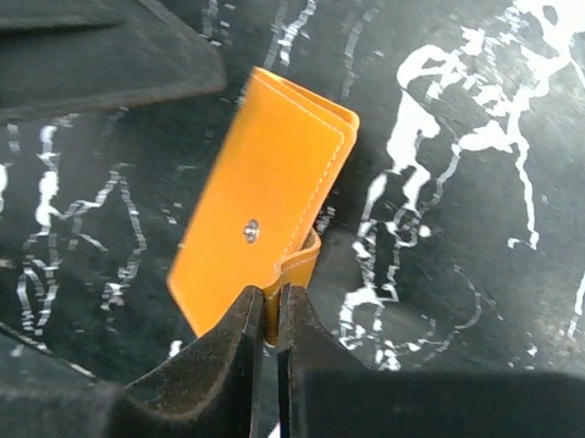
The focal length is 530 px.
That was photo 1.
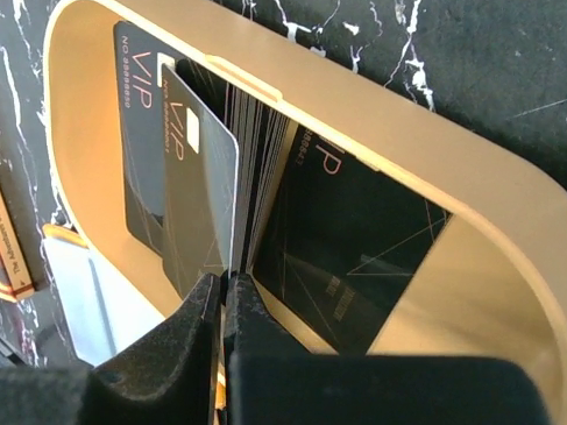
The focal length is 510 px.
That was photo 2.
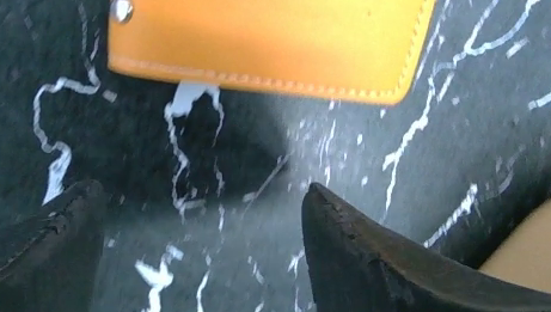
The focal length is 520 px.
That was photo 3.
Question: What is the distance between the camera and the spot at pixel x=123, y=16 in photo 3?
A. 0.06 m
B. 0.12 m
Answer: B. 0.12 m

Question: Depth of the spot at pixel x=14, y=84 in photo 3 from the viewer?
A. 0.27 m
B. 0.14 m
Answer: B. 0.14 m

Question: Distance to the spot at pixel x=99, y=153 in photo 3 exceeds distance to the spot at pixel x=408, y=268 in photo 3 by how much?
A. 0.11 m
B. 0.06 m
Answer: B. 0.06 m

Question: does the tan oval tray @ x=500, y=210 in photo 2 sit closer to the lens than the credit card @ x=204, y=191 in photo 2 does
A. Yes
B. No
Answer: A. Yes

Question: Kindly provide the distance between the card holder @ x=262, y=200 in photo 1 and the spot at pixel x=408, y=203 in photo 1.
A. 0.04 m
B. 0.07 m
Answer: B. 0.07 m

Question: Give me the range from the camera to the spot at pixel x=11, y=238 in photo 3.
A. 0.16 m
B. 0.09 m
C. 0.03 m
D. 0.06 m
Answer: B. 0.09 m

